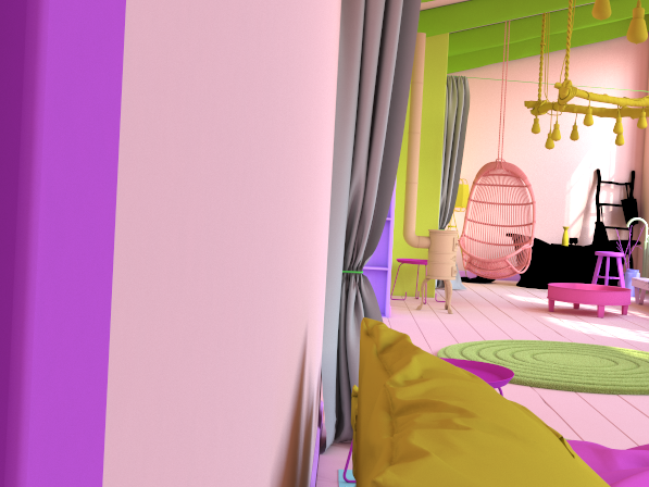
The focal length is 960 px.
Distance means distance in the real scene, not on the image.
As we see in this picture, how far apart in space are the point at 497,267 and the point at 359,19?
6.39 meters

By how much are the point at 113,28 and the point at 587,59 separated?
14.8m

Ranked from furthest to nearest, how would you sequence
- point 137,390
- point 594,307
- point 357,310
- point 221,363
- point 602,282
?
point 602,282
point 594,307
point 357,310
point 221,363
point 137,390

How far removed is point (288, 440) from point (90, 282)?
1.37 m

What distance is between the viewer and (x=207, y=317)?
1.81 ft

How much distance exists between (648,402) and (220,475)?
534cm

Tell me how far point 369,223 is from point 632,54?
1112 centimetres

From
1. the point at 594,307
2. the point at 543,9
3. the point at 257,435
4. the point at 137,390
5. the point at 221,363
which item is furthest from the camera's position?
the point at 594,307

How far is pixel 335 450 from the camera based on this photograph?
4.19m

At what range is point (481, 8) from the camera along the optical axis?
10097 mm

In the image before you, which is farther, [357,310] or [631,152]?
[631,152]

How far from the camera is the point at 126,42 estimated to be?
0.32 metres

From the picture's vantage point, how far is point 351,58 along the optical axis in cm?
440

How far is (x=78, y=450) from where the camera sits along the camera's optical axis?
0.88 feet

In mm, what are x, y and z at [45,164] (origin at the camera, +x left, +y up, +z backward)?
(64, 18, -222)

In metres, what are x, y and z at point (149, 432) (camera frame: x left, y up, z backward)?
(0.07, -0.08, -0.40)

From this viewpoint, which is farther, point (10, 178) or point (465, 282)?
point (465, 282)

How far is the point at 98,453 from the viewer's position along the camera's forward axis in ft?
0.95

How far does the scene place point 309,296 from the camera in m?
2.22

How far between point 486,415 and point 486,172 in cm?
944

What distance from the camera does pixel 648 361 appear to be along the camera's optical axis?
6.82 meters

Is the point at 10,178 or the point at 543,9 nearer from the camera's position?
the point at 10,178

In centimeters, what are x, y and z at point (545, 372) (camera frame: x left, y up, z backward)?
(-142, -83, -616)
